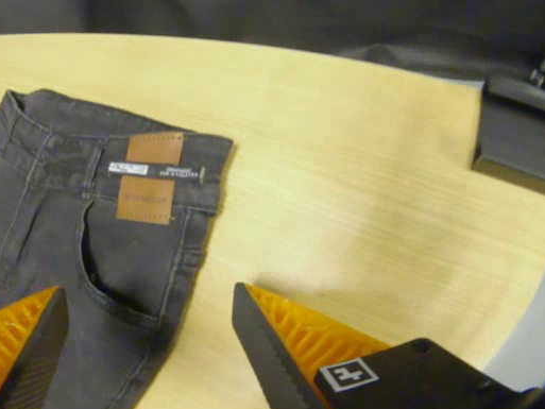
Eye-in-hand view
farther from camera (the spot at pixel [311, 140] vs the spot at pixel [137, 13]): The spot at pixel [137, 13].
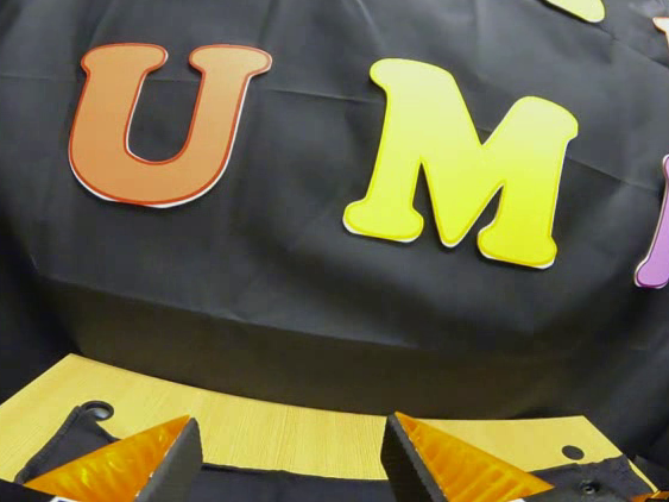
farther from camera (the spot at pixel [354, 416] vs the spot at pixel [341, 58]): The spot at pixel [354, 416].
